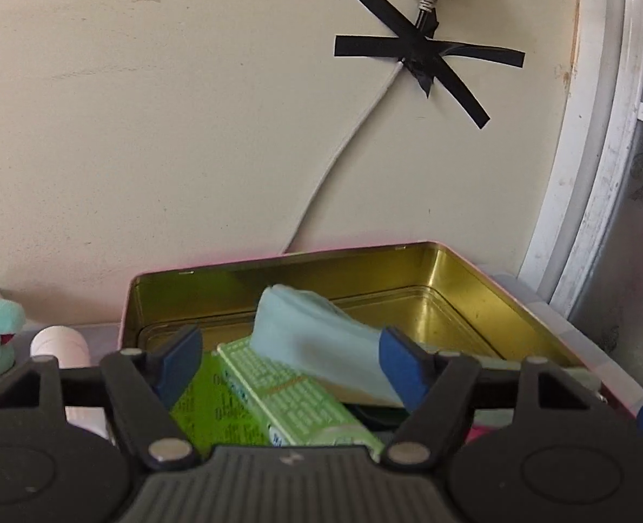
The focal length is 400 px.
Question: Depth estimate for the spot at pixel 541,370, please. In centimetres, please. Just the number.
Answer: 8.8

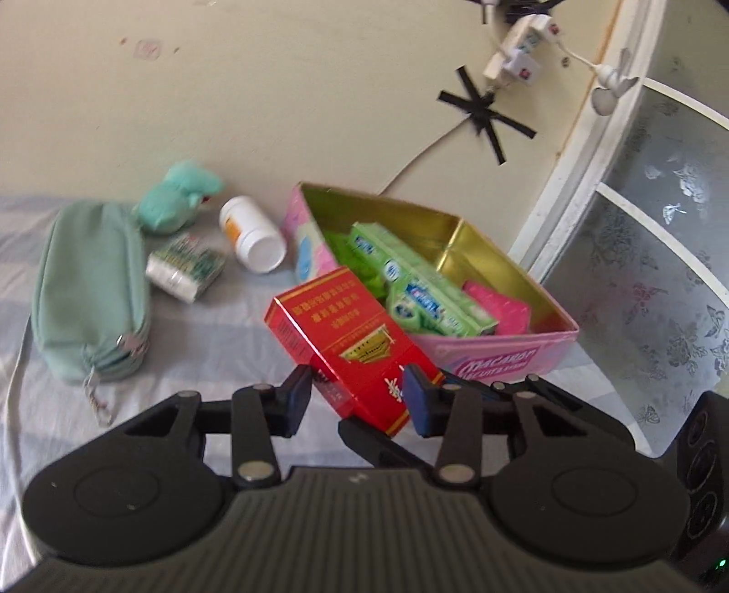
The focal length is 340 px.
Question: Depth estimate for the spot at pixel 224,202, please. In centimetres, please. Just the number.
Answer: 45.8

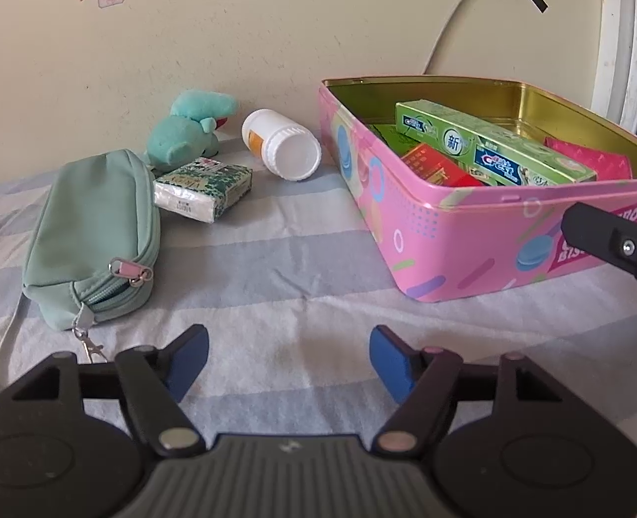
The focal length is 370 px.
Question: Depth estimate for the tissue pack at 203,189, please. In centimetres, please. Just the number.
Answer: 25.7

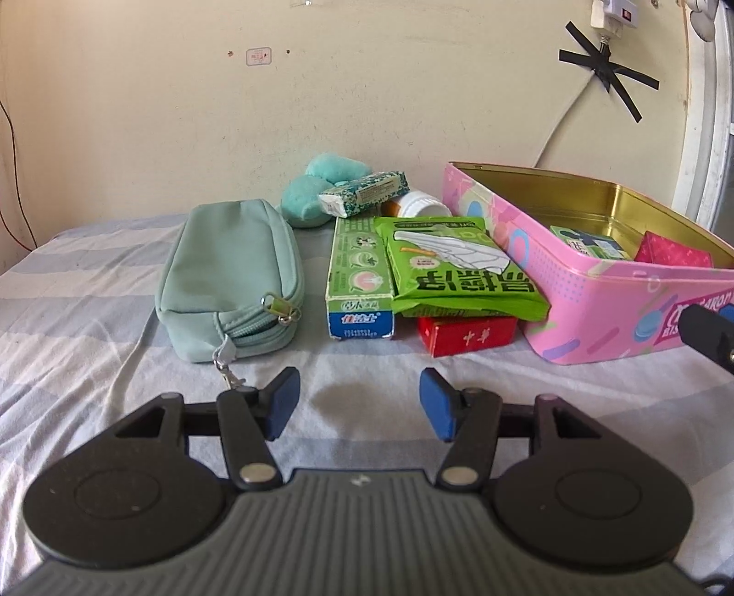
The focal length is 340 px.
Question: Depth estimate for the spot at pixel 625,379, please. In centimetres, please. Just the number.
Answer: 16.4

